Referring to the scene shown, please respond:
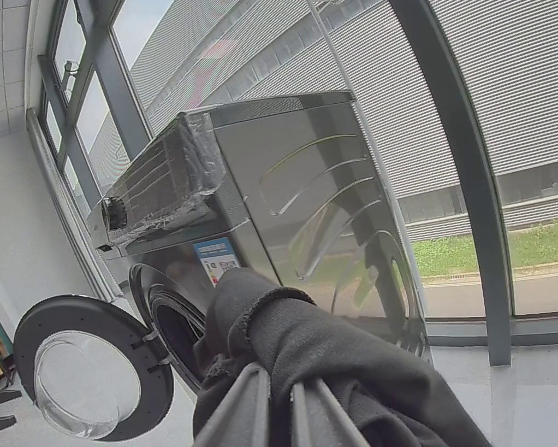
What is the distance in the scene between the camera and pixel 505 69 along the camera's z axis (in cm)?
49.2

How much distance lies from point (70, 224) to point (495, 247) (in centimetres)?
425.6

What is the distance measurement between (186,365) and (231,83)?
38.65 inches

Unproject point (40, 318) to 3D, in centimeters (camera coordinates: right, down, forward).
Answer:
(-59.9, 24.6, 56.1)

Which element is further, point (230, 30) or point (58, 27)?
point (58, 27)

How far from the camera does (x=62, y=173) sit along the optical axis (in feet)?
10.818

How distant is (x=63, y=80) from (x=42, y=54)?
0.944 metres

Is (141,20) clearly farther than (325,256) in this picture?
Yes

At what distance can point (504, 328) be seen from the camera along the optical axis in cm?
61.8

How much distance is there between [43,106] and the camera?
292.2 cm

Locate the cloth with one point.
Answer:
[360,386]

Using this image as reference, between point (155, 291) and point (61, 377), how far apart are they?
41.1cm

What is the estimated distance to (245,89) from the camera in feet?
3.270

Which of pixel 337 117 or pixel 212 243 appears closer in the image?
pixel 212 243

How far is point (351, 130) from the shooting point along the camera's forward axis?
0.492m

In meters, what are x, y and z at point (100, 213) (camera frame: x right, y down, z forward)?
(-0.365, -0.019, 0.520)

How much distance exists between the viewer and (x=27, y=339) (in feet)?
1.822

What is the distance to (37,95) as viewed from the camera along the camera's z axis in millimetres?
2803
